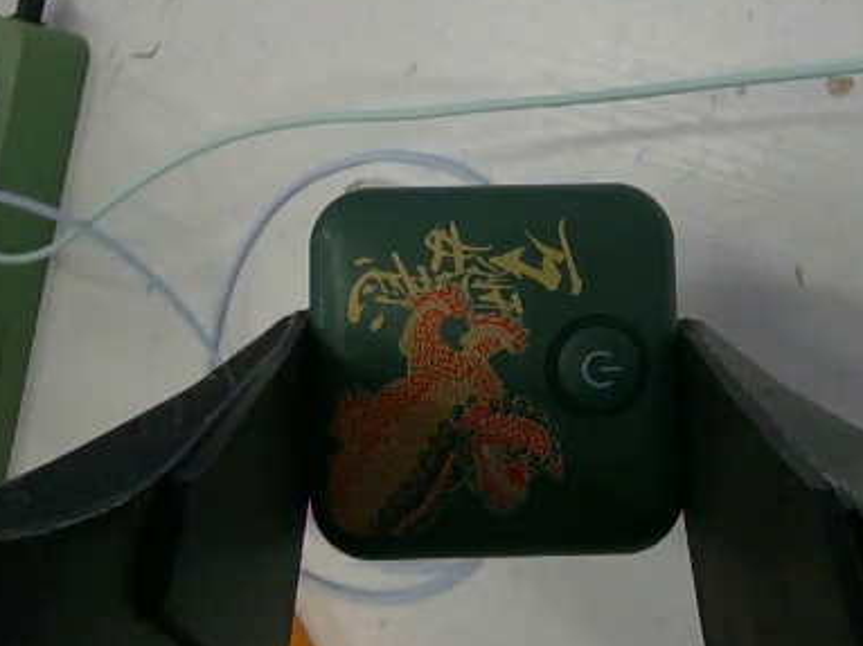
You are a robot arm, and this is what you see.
Estimate the camera's range to the dark green socket cube at x=490, y=368. A rough figure will do. Don't use digits.
=> thirteen centimetres
Not the length, the width: how wide is the dark green socket cube at x=490, y=368? A rough figure will do. Don't use digits.
=> five centimetres
Distance between the green strip at x=3, y=246 and the dark green socket cube at x=490, y=368 please
A rough figure will do. Don't use digits.
=> twenty-nine centimetres
